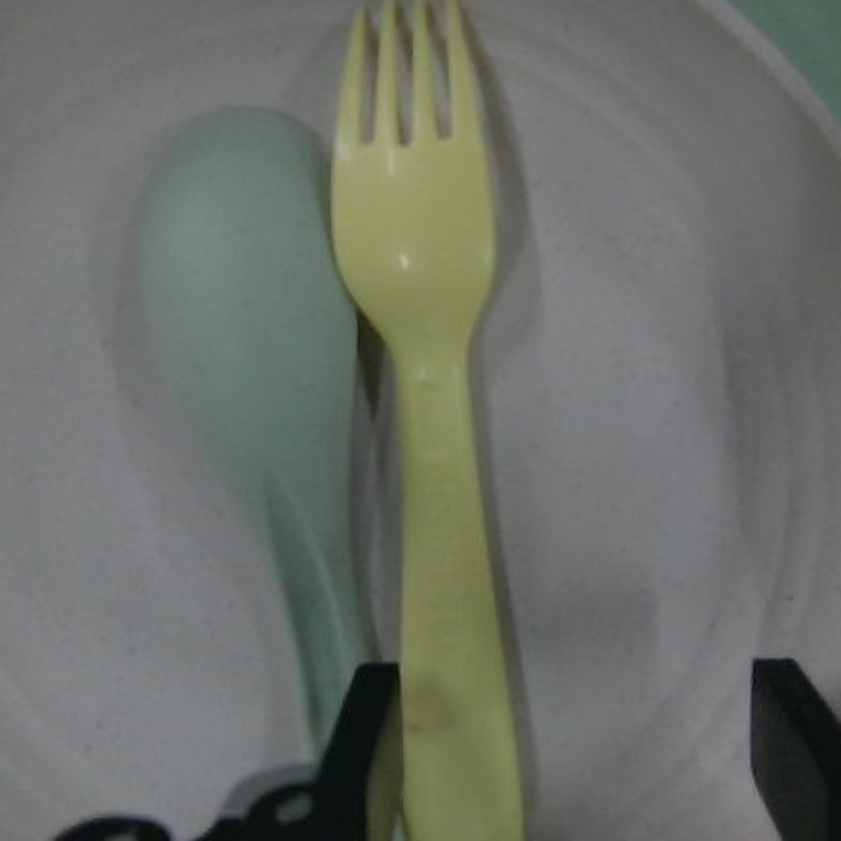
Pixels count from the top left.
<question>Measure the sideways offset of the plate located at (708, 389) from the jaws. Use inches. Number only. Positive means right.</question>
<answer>0.9</answer>
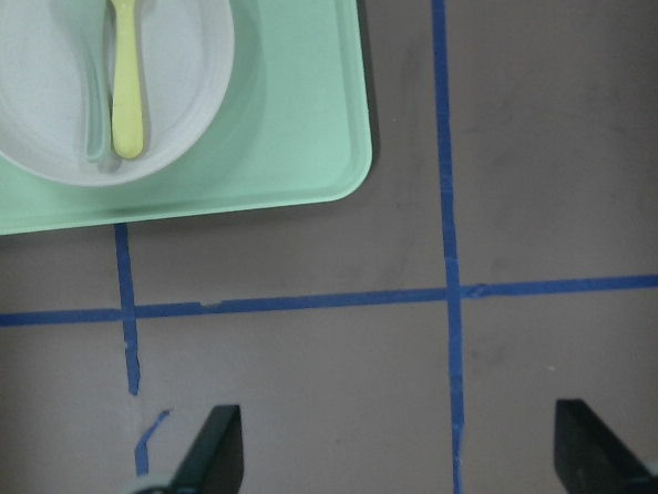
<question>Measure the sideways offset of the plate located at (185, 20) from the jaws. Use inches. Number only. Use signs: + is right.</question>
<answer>-5.3</answer>
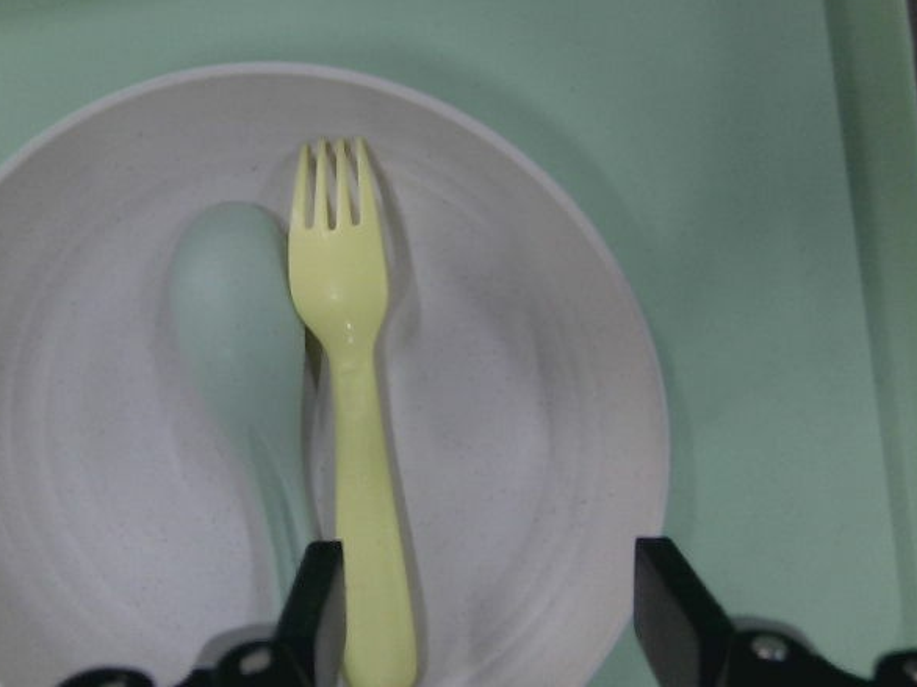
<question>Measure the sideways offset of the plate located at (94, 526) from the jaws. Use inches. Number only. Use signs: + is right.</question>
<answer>-4.4</answer>
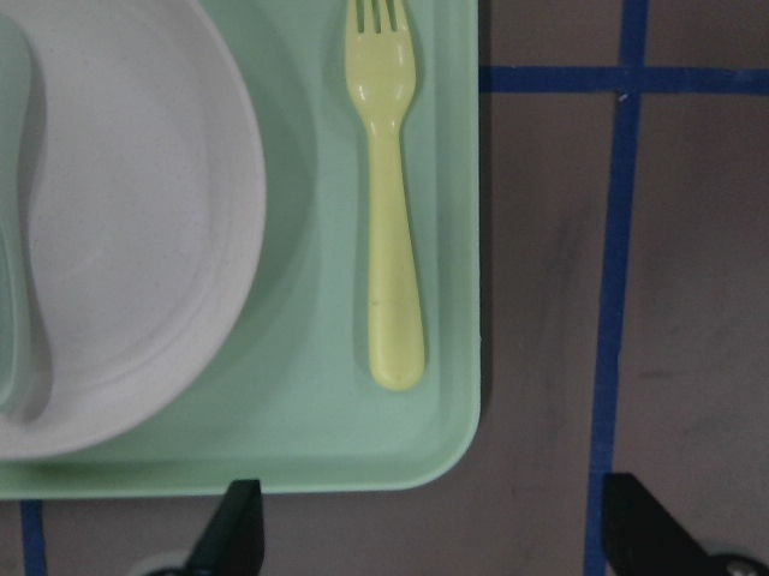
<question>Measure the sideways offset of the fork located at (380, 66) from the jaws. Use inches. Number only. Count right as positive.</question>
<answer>-0.6</answer>
